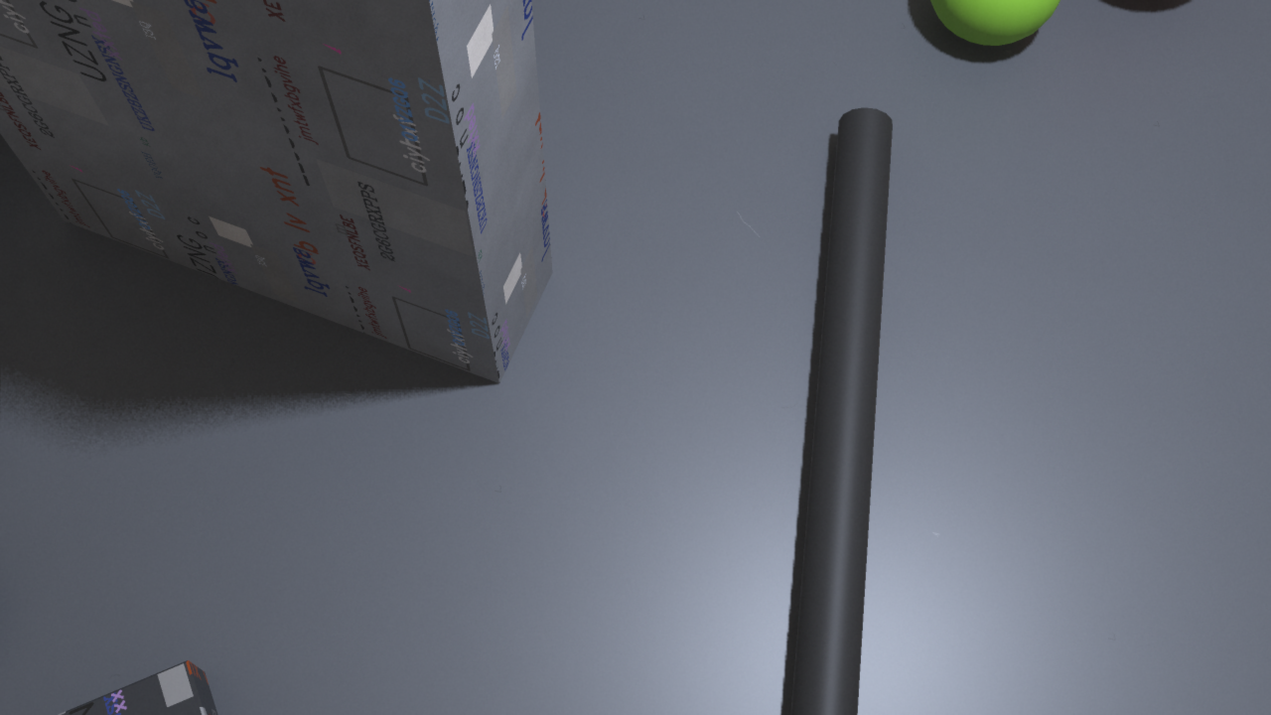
The spot at (863, 354) appears at a camera distance of 21.2 inches.
The spot at (503, 236) sits 18.9 inches from the camera.
In this image, the depth of the spot at (76, 221) is roughly 22.8 inches.
From the look of it, the spot at (501, 59) is 16.0 inches from the camera.
Measured point to point, the spot at (489, 358) and the spot at (493, 214) are 3.7 inches apart.
The camera is separated from the spot at (1156, 69) by 25.0 inches.
As the crow flies, the spot at (501, 59) to the spot at (503, 236) is 3.5 inches.
